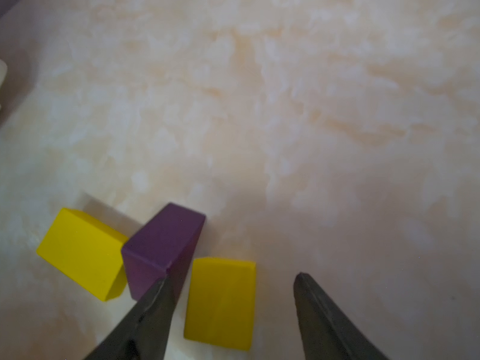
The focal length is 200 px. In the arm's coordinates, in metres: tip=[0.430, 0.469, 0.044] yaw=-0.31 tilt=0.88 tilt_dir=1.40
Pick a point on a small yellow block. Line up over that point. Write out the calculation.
Small yellow block: at (221, 291)
Going straight down, the gripper lands at: (234, 288)
Error right in the picture ~ -0.005 m
Error up in the picture ~ -0.002 m
Picture right, in the arm's axes = (cos(yaw), sin(yaw)) = (cos(-0.31), sin(-0.31)) = (0.952, -0.305)
Picture up, in the arm's axes = (-sin(yaw), cos(yaw)) = (0.305, 0.952)
Move = error right * picture right + error up * picture up = -0.005 * (0.952, -0.305) + (-0.002) * (0.305, 0.952) = (-0.005, 0.000) m
Target = tip + move = (0.430, 0.469) + (-0.005, 0.000) = (0.425, 0.469) m
Length of the move = sqrt((-0.005)**2 + 0.000**2) = 0.005 m
Already lined up (within 0.02 m)? 0.005 < 0.02, so yes
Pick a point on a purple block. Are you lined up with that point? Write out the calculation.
Purple block: at (157, 251)
Going straight down, the gripper lands at: (234, 288)
Error right in the picture ~ -0.039 m
Error up in the picture ~ 0.015 m
Picture right, in the arm's axes = (cos(yaw), sin(yaw)) = (cos(-0.31), sin(-0.31)) = (0.952, -0.305)
Picture up, in the arm's axes = (-sin(yaw), cos(yaw)) = (0.305, 0.952)
Move = error right * picture right + error up * picture up = -0.039 * (0.952, -0.305) + 0.015 * (0.305, 0.952) = (-0.033, 0.026) m
Target = tip + move = (0.430, 0.469) + (-0.033, 0.026) = (0.397, 0.495) m
Length of the move = sqrt((-0.033)**2 + 0.026**2) = 0.042 m
Lined up (within 0.02 m)? 0.042 >= 0.02, so no
